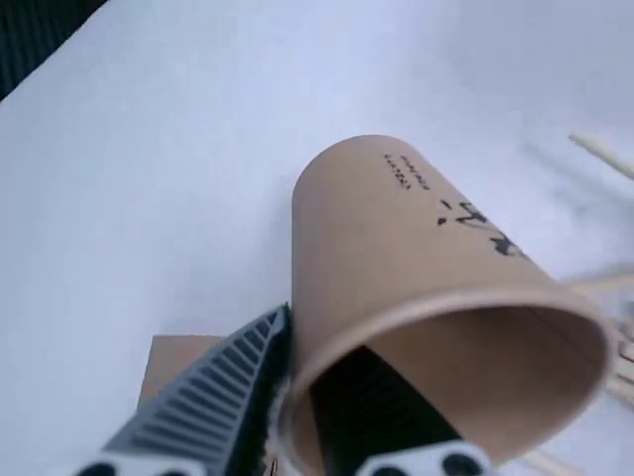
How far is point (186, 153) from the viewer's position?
0.263m

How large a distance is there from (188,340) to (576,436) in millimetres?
149

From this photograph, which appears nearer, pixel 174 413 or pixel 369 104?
pixel 174 413

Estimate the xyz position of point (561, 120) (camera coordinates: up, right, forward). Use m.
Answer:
(0.047, 0.096, 0.176)

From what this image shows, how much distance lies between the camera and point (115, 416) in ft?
0.858

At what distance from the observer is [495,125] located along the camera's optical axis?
0.613 feet

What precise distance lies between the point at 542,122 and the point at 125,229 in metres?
0.234

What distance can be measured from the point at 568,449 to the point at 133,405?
0.219 m

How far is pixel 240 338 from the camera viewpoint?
11.4cm

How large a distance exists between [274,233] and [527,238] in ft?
0.384

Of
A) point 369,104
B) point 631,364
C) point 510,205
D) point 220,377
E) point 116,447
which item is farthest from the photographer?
point 369,104

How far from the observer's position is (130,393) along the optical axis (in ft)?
0.848

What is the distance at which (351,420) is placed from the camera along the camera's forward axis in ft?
0.295

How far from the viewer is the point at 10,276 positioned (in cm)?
32.2

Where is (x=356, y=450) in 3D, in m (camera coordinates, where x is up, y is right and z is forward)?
(-0.039, 0.007, 0.083)

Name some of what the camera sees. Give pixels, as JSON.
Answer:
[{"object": "brown paper cup", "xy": [395, 239]}]

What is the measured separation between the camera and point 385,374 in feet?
0.326

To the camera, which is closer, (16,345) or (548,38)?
(548,38)
